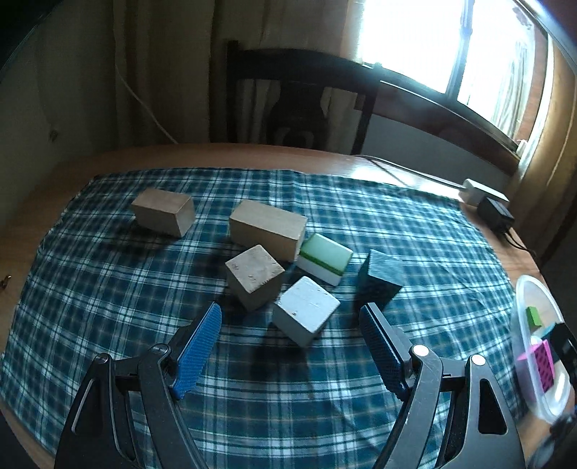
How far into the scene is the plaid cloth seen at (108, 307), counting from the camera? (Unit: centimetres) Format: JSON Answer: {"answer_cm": 13.0}
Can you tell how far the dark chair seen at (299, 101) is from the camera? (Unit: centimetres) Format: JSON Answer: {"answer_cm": 49.2}
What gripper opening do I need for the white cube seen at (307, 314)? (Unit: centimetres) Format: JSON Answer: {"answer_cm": 3.1}
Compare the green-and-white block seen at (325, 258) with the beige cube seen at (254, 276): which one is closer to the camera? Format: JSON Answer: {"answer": "beige cube"}
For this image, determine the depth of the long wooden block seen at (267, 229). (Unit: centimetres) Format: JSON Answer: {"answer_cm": 17.2}
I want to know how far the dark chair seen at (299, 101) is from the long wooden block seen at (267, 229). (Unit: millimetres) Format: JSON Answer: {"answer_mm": 485}
